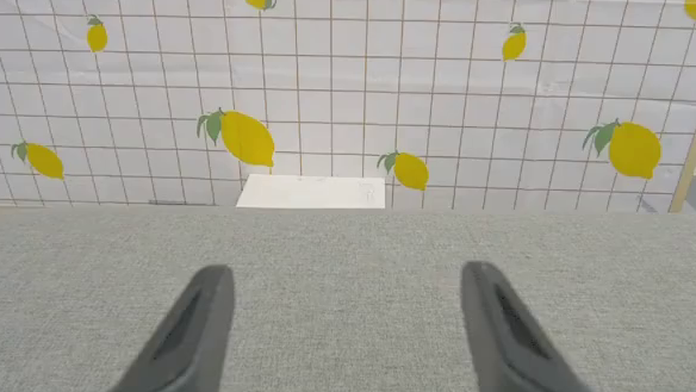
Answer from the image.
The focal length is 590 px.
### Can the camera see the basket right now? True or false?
false

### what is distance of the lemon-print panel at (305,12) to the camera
0.821 meters

